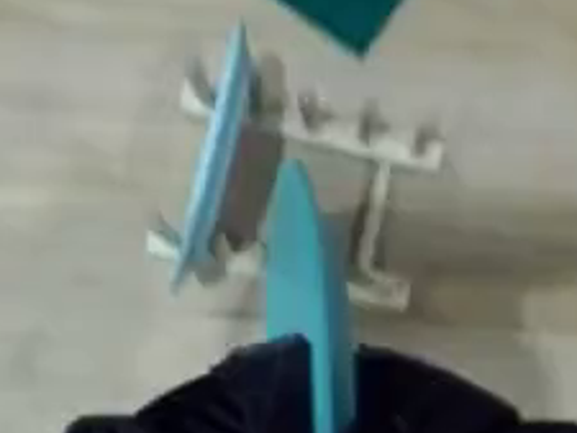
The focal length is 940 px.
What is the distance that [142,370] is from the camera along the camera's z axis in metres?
0.451

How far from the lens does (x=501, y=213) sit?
0.455 metres

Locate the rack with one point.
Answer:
[375,144]

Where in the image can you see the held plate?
(309, 313)

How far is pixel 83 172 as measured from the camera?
465 mm

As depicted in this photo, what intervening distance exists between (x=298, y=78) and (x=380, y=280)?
0.109 meters

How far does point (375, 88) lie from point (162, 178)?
0.370 ft

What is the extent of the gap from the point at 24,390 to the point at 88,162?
0.378ft

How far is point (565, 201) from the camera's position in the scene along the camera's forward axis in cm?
45.5

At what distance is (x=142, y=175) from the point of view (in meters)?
0.464

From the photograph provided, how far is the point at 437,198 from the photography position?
0.457m

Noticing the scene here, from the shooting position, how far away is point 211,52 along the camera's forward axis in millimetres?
471

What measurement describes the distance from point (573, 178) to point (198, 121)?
185 millimetres

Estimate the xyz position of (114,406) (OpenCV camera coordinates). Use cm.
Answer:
(-8.4, 9.2, 45.0)

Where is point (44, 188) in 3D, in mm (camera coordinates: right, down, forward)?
(-119, -13, 465)

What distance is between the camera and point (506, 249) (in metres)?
0.453
